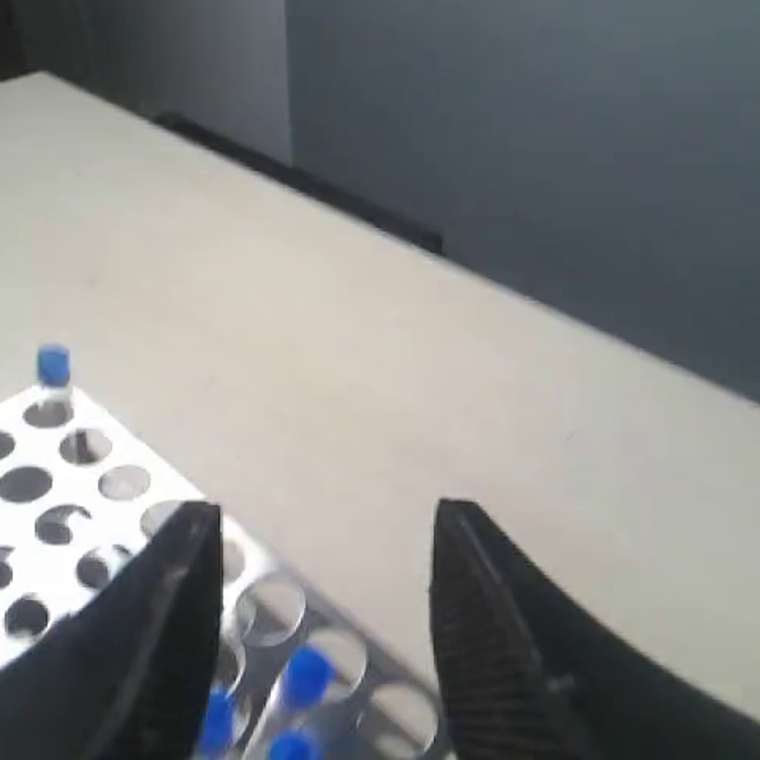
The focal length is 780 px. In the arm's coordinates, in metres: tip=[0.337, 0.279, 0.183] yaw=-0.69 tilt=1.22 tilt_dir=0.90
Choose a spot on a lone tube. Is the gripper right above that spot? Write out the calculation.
Lone tube: at (53, 364)
Where the gripper would land: below the image
Error right in the image ≈ -0.105 m
Error up in the image ≈ 0.148 m
Image right, in the arm's axes = (cos(yaw), sin(yaw)) = (cos(-0.69), sin(-0.69)) = (0.771, -0.637)
Image up, in the arm's axes = (-sin(yaw), cos(yaw)) = (0.637, 0.771)
Move = error right × image right + error up × image up = -0.105 × (0.771, -0.637) + 0.148 × (0.637, 0.771) = (0.013, 0.181) m
Target = tip + move = (0.337, 0.279) + (0.013, 0.181) = (0.350, 0.460) m
Distance to move = √(0.013² + 0.181²) = 0.181 m
Lined up (within 0.02 m)? 0.181 ≥ 0.02, so no
